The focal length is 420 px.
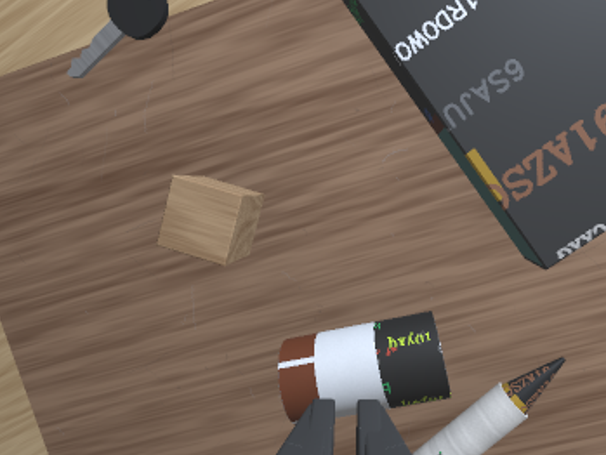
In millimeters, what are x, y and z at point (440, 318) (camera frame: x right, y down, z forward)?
(60, 39, 171)

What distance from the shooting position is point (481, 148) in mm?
137

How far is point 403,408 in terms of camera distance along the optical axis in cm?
17.8

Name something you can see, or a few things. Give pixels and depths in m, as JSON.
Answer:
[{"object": "battery", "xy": [363, 365], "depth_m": 0.148}, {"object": "block", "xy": [209, 219], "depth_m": 0.160}, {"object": "key", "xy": [125, 19], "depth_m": 0.185}, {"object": "marker", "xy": [481, 426], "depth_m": 0.156}]

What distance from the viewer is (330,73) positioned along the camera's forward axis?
0.172 meters

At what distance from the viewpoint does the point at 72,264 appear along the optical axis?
207mm

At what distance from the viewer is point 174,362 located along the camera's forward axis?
0.657ft

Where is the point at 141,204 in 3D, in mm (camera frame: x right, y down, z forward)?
(-68, -10, 196)

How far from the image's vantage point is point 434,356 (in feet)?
0.463

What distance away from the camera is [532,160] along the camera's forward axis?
133 millimetres

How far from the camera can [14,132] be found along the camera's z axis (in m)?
0.206
